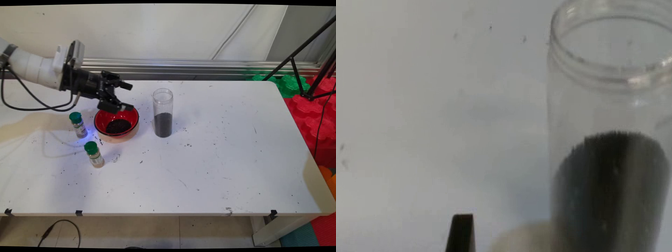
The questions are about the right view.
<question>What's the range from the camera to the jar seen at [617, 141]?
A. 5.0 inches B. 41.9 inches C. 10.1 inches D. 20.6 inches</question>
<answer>C</answer>
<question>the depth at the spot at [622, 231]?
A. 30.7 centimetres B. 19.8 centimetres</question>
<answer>A</answer>
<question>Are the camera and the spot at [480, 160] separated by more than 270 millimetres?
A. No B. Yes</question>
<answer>B</answer>
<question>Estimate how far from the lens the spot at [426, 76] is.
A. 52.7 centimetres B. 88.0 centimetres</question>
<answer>A</answer>
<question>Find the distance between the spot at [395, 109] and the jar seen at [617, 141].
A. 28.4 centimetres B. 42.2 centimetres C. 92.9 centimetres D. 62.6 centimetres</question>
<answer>A</answer>
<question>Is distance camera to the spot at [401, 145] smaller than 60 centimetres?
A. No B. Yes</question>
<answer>B</answer>
